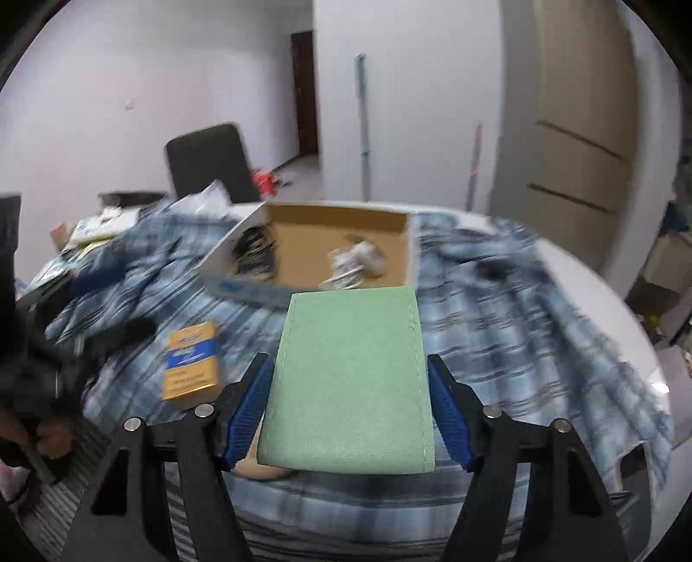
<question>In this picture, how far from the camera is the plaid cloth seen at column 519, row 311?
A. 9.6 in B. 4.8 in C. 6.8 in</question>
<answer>A</answer>
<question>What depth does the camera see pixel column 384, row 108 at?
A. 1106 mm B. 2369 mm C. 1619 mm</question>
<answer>A</answer>
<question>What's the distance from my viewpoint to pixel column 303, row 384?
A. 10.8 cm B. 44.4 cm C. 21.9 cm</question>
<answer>A</answer>
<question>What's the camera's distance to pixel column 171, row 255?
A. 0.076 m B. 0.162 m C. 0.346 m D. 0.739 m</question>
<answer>C</answer>
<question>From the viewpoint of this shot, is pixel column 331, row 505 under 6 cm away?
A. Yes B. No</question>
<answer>B</answer>
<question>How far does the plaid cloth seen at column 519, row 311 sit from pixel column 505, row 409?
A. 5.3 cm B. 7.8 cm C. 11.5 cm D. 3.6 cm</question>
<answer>C</answer>
